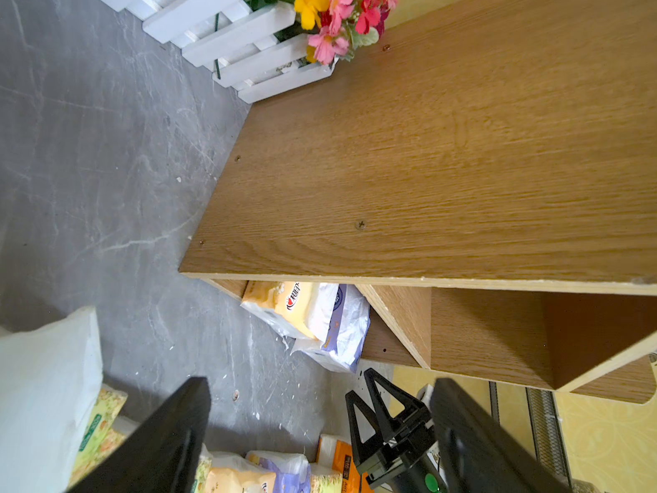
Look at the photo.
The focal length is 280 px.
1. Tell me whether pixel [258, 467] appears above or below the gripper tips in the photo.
below
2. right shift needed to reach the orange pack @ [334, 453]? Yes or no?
yes
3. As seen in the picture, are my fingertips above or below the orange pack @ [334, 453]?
above
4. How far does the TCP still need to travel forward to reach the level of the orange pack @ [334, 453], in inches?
7.1
